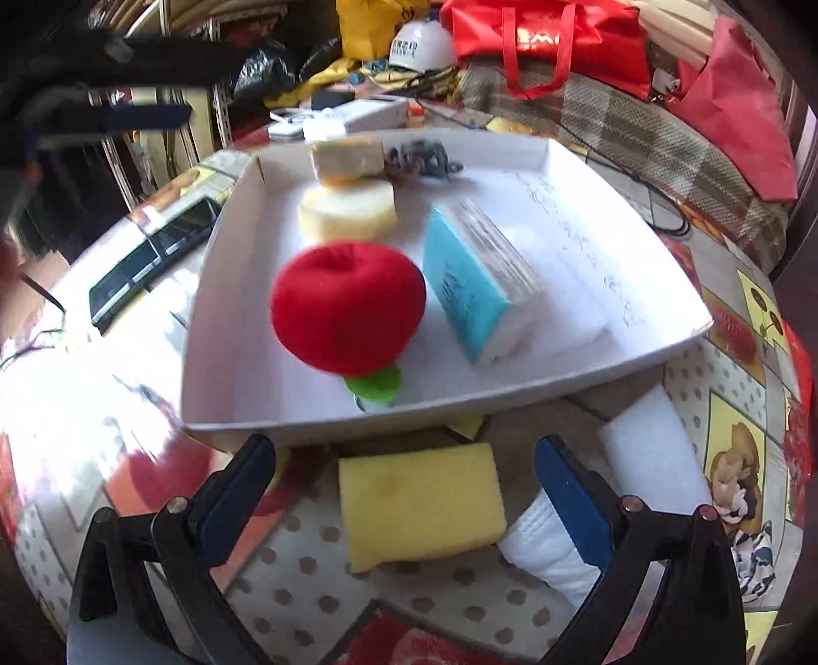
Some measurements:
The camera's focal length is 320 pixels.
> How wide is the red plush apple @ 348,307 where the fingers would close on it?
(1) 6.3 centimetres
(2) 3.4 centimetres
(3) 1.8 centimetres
1
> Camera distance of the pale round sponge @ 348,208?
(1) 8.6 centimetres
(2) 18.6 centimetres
2
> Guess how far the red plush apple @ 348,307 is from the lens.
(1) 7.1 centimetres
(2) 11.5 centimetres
2
